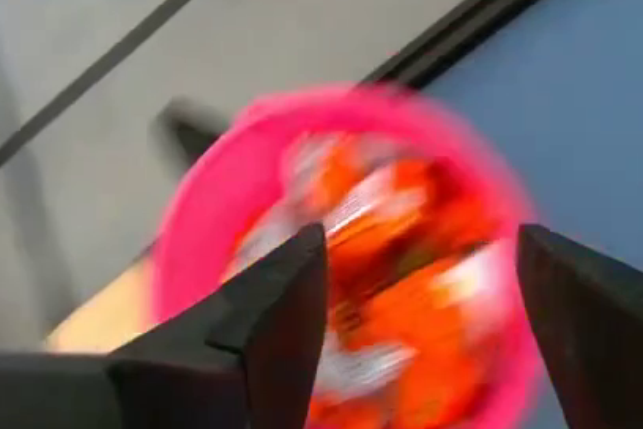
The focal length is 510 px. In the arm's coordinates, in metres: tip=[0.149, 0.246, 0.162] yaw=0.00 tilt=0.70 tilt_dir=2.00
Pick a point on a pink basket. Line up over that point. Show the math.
Pink basket: at (232, 185)
Spot straight below the gripper: (467, 273)
Offset right in the picture: about -0.096 m
Offset up in the picture: about 0.038 m
Picture right, in the arm's axes = (cos(yaw), sin(yaw)) = (cos(0.00), sin(0.00)) = (1.000, 0.000)
Picture up, in the arm's axes = (-sin(yaw), cos(yaw)) = (0.000, 1.000)
Move = offset right * picture right + offset up * picture up = -0.096 * (1.000, 0.000) + 0.038 * (0.000, 1.000) = (-0.096, 0.038) m
Target = tip + move = (0.149, 0.246) + (-0.096, 0.038) = (0.053, 0.284) m
Distance to move = sqrt((-0.096)^2 + 0.038^2) = 0.103 m
Lined up to begin with (within 0.02 m)? 0.103 >= 0.02, so no
